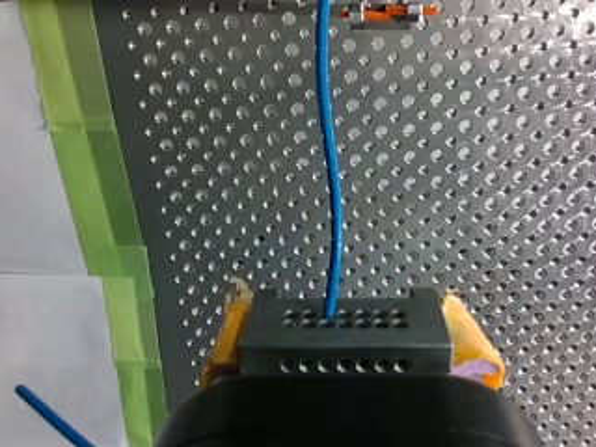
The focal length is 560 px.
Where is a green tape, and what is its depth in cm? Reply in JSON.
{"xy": [60, 21], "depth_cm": 38.7}
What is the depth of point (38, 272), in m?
0.461
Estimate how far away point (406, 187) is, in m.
0.423
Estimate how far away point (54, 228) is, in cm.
44.5
